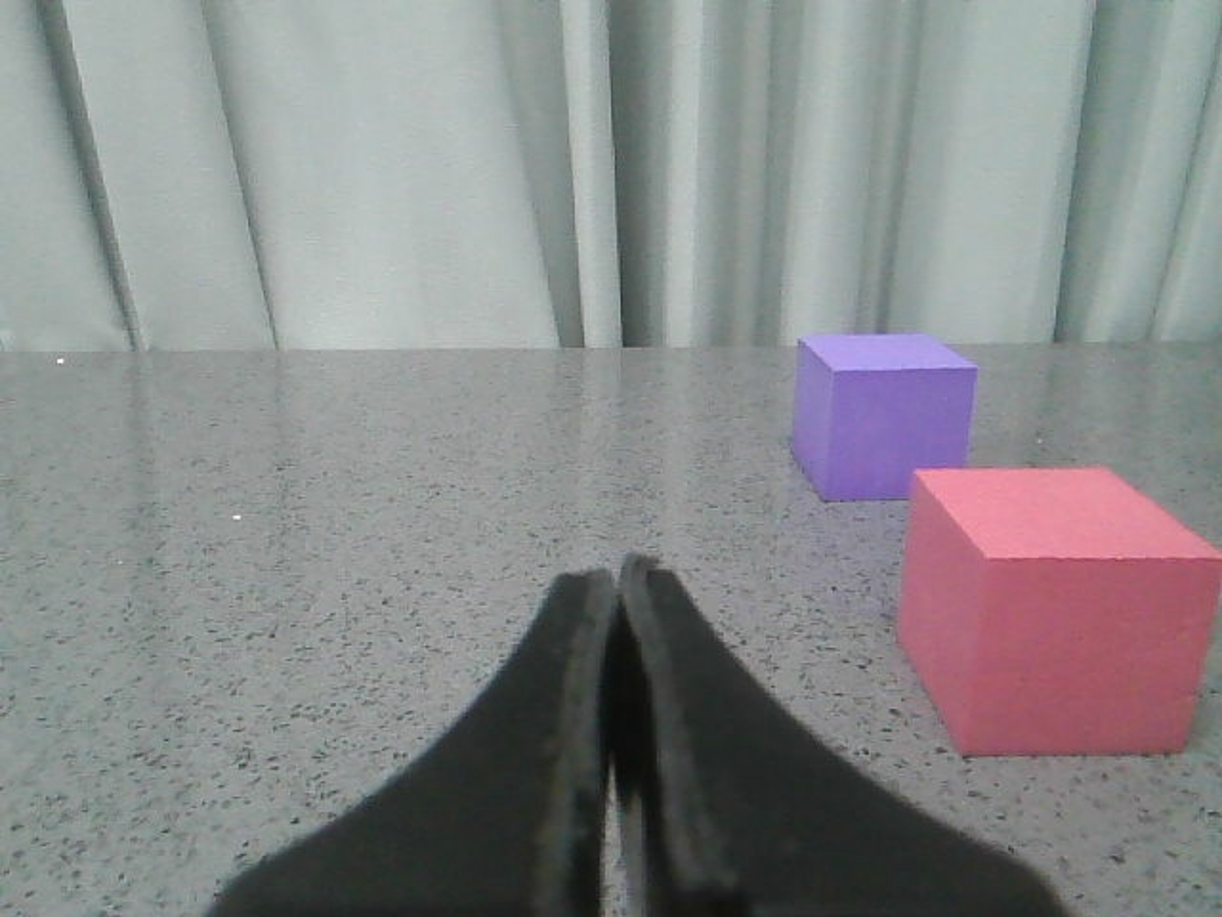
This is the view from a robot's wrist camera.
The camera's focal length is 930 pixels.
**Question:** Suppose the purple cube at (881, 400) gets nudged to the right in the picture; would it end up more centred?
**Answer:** No.

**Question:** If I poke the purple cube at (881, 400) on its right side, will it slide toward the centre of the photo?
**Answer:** Yes.

